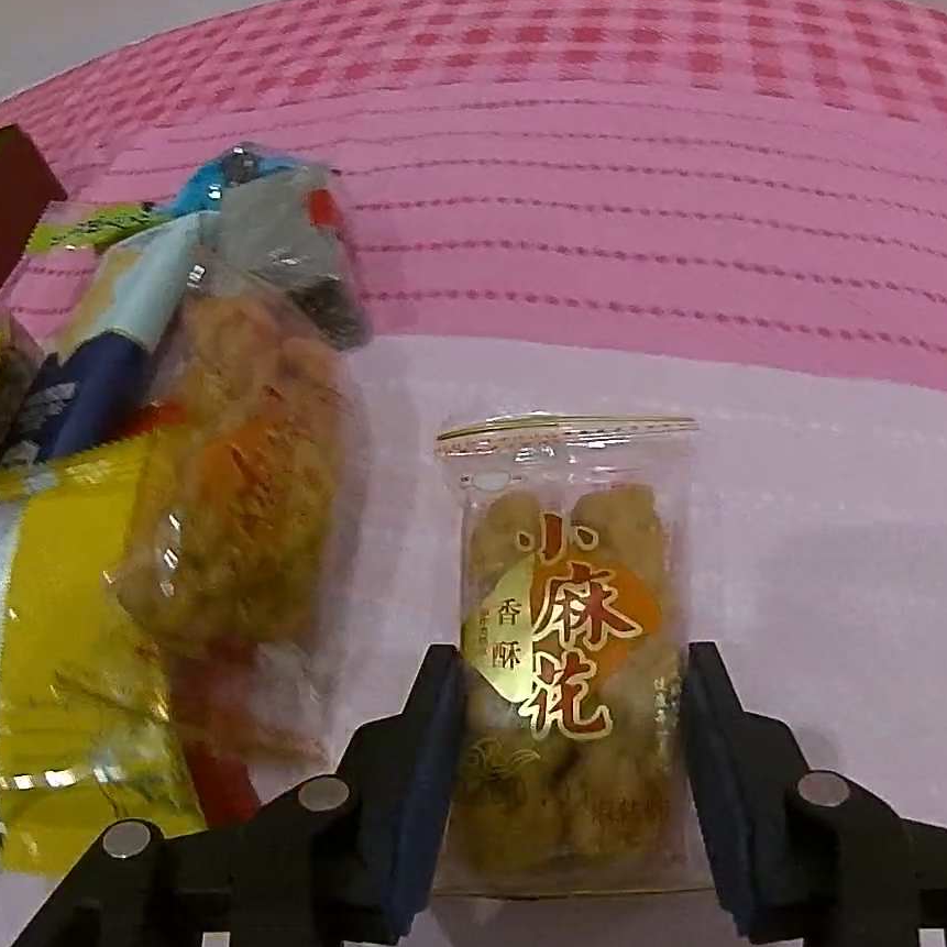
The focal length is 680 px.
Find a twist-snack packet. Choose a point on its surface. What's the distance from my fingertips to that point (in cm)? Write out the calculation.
Where the fingertips would meet: pixel (580, 673), depth ~ 12.9 cm
Twist-snack packet: pixel (571, 769), depth ~ 9.8 cm
Forward = object depth - fingertip depth = 9.8 - 12.9 = -3.1 cm
Right of the fingertips ~ -0.2 cm
Down from the fingertips ~ 0.7 cm
Distance = sqrt(forward**2 + right**2 + down**2) = sqrt((-3.1)**2 + (-0.2)**2 + 0.7**2) = 3.2 cm
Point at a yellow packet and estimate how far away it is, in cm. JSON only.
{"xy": [57, 744], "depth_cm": 9.1}
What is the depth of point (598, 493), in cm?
11.9
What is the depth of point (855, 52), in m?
0.231
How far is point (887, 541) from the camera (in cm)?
13.5
